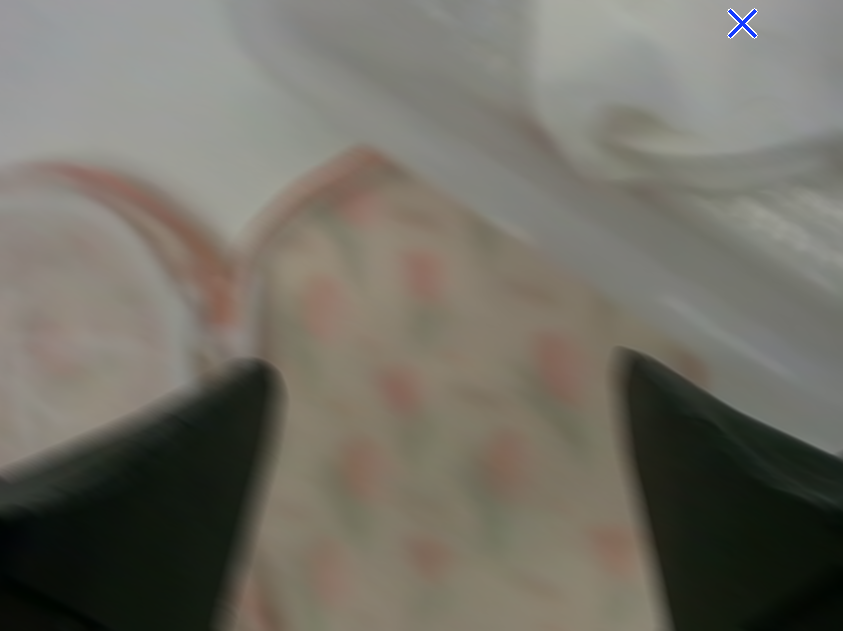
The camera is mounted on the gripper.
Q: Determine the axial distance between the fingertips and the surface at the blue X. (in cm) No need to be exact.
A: 13 cm.
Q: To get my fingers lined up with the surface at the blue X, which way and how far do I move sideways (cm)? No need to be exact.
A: Right by 10 cm.
